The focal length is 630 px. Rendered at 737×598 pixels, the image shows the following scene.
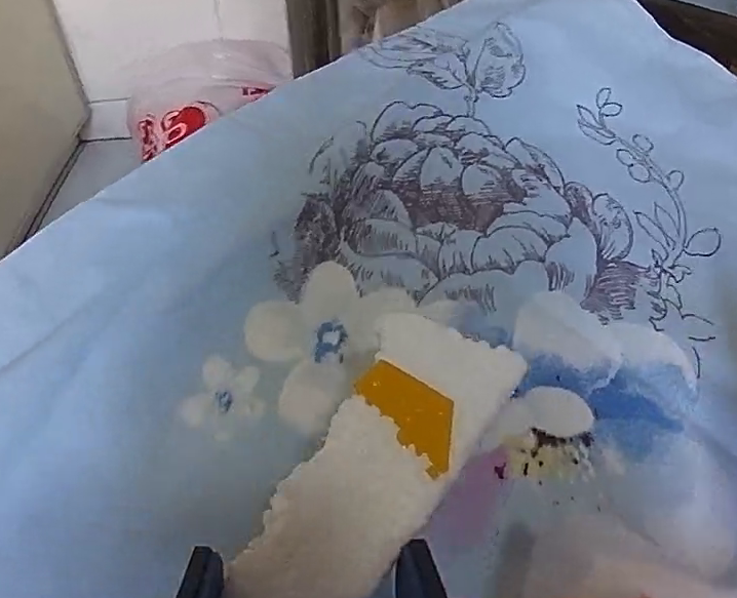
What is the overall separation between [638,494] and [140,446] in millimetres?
131

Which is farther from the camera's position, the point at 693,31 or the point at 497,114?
the point at 693,31

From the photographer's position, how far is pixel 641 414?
6.42 inches

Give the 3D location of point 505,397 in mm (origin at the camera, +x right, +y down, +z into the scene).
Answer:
(34, 23, 151)

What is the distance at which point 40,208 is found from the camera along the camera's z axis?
859 millimetres

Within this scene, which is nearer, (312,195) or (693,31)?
(312,195)

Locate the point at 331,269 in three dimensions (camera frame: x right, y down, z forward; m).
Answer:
(-0.011, -0.009, 0.190)

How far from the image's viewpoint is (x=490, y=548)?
140 mm

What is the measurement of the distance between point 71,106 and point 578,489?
3.283 ft

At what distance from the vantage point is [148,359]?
0.165m

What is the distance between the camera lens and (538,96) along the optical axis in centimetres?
23.9

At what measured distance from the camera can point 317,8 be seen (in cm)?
41.2

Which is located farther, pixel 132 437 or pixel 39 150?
pixel 39 150

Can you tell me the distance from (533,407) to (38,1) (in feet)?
3.048

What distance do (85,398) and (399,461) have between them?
89 millimetres

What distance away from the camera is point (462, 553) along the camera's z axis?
5.46 inches

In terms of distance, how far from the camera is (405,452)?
0.125 meters

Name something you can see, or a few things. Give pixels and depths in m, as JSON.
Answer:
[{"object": "white plastic bag", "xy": [205, 94], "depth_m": 0.759}]
